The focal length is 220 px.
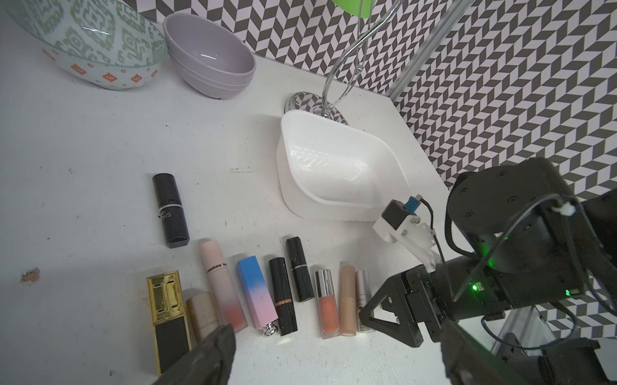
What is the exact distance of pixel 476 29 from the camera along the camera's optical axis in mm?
631

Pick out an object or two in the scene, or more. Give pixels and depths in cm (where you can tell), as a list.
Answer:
- silver lipstick [363,289]: 30.4 cm
- white storage box [300,179]

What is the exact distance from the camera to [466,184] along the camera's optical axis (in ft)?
0.572

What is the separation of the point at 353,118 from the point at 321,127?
23.5cm

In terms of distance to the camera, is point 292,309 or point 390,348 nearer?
point 292,309

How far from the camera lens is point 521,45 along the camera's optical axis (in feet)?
1.854

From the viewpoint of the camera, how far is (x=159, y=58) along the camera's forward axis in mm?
274

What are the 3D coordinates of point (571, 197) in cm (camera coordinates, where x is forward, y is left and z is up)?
(15.8, -17.8, 0.8)

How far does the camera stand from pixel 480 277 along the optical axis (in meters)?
0.203

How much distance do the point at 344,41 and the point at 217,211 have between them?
0.558 m

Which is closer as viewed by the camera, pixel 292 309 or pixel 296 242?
pixel 292 309

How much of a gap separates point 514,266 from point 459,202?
0.216 feet

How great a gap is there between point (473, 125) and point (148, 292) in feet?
2.744

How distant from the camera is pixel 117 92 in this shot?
0.916ft

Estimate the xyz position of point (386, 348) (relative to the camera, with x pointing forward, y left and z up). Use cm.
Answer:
(30.2, -8.0, -18.5)

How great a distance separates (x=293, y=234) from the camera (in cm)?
31.3

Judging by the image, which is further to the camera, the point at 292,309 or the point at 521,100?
the point at 521,100

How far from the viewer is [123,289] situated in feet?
0.633
